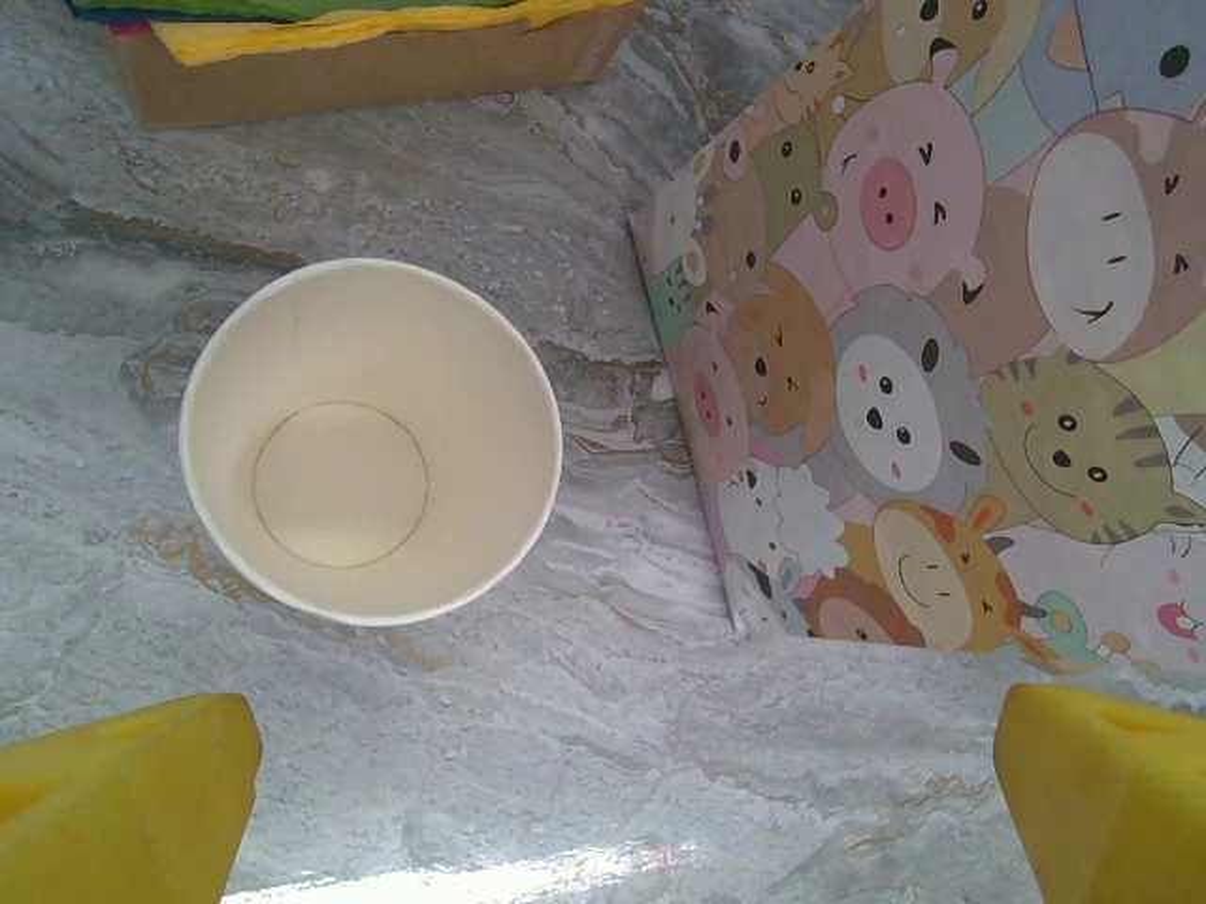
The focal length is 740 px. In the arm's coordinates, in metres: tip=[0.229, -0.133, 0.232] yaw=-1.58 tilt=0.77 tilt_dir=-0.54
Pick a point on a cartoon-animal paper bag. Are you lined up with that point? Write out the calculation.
Cartoon-animal paper bag: pixel (924, 321)
Going straight down, the gripper lands at: (375, 645)
Error right in the picture ≈ 0.122 m
Error up in the picture ≈ 0.095 m
Picture right, in the arm's axes = (cos(yaw), sin(yaw)) = (cos(-1.58), sin(-1.58)) = (-0.009, -1.000)
Picture up, in the arm's axes = (-sin(yaw), cos(yaw)) = (1.000, -0.009)
Move = error right × picture right + error up × picture up = 0.122 × (-0.009, -1.000) + 0.095 × (1.000, -0.009) = (0.094, -0.123) m
Goal = tip + move = (0.229, -0.133) + (0.094, -0.123) = (0.323, -0.256) m
Distance to move = √(0.094² + (-0.123)²) = 0.155 m
Lined up (within 0.02 m)? 0.155 ≥ 0.02, so no
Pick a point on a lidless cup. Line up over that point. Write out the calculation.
Lidless cup: pixel (368, 437)
Going straight down, the gripper lands at: (375, 645)
Error right in the picture ≈ -0.011 m
Error up in the picture ≈ 0.077 m
Picture right, in the arm's axes = (cos(yaw), sin(yaw)) = (cos(-1.58), sin(-1.58)) = (-0.009, -1.000)
Picture up, in the arm's axes = (-sin(yaw), cos(yaw)) = (1.000, -0.009)
Move = error right × picture right + error up × picture up = -0.011 × (-0.009, -1.000) + 0.077 × (1.000, -0.009) = (0.077, 0.010) m
Goal = tip + move = (0.229, -0.133) + (0.077, 0.010) = (0.306, -0.123) m
Distance to move = √(0.077² + 0.010²) = 0.078 m
Lined up before moving (within 0.02 m)? 0.078 ≥ 0.02, so no
